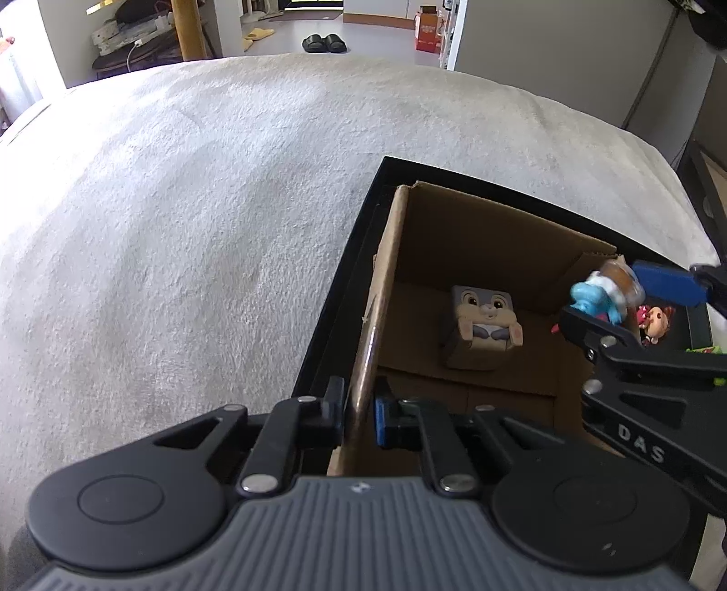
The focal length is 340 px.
Q: Next, the distance between the grey-brown bunny cube @ x=484, y=325 and the open cardboard box @ x=477, y=237. Reply in plain English.
A: Straight-line distance, the grey-brown bunny cube @ x=484, y=325 to the open cardboard box @ x=477, y=237: 5.1 centimetres.
Q: The shallow black tray @ x=336, y=291 nearer to the lens than the grey-brown bunny cube @ x=484, y=325?
A: no
Q: how far is it point x=110, y=146 to the white blanket @ x=181, y=227
Use a full sentence.
A: A straight line from point x=110, y=146 to the white blanket @ x=181, y=227 would be 28.2 centimetres long.
Q: Point x=339, y=29 is how far from the camera? Tell me briefly.
A: The camera's distance to point x=339, y=29 comes out to 172.4 centimetres.
